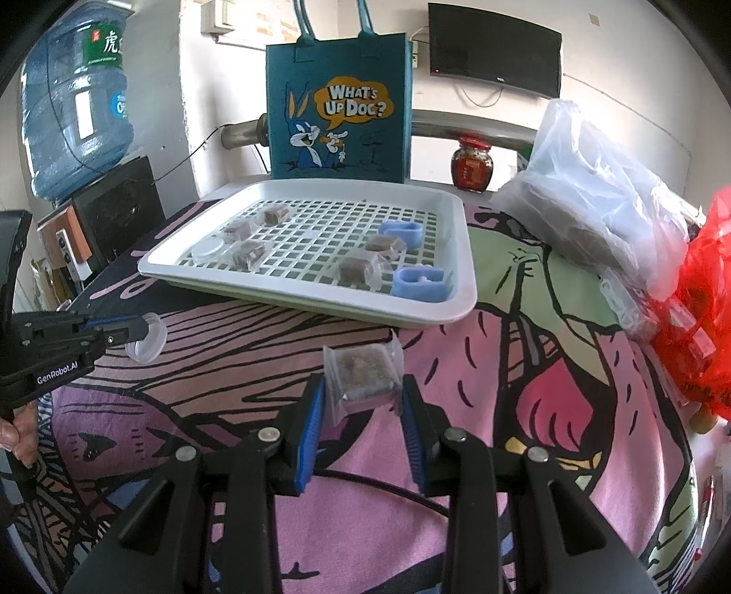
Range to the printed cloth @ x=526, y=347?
18.1 cm
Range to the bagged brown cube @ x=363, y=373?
11.9 cm
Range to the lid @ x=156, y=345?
17.3 cm
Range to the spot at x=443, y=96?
113.5 cm
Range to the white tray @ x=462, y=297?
17.2 cm
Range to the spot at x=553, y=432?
12.9 cm
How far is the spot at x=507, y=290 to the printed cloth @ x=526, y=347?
6.9 cm
